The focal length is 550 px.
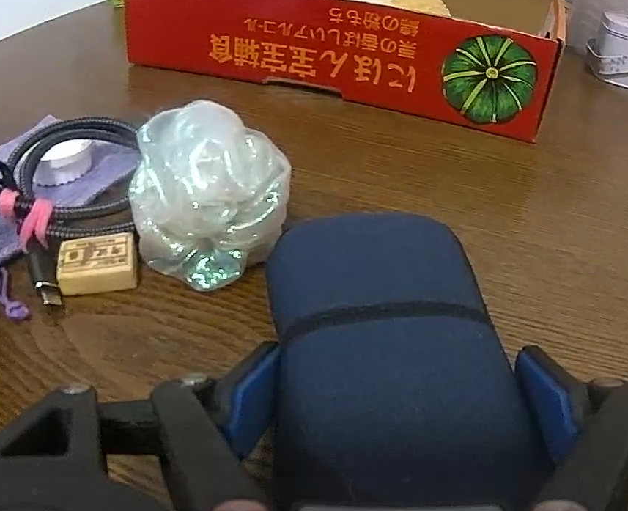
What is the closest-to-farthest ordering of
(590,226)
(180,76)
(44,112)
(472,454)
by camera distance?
1. (472,454)
2. (590,226)
3. (44,112)
4. (180,76)

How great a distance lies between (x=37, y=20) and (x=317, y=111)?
840 mm

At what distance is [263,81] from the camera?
0.374m

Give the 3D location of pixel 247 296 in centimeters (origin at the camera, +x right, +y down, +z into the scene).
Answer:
(-2.5, 1.5, 20.3)

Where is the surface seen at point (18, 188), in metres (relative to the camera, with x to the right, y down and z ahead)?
(-0.132, -0.027, 0.214)

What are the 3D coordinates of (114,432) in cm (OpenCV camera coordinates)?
(-3.6, 3.1, 9.0)

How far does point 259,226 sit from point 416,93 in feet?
0.625

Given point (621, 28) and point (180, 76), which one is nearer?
point (180, 76)

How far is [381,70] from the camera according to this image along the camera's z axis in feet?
1.091

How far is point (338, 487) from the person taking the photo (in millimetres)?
104

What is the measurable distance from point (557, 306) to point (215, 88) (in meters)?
0.274

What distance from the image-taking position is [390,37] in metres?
0.316

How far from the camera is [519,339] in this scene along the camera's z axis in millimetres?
190

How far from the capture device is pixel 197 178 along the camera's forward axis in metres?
0.181

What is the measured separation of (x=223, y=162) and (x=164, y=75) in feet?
0.809

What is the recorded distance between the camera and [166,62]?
0.395m

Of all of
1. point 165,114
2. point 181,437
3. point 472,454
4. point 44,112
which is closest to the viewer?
point 181,437

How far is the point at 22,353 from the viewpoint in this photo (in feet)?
0.575

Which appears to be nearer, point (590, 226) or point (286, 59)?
point (590, 226)

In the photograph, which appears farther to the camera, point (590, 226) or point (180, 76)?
point (180, 76)

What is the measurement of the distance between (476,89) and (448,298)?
0.219m

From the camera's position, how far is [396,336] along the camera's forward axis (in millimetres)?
128

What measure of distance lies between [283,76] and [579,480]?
1.131ft
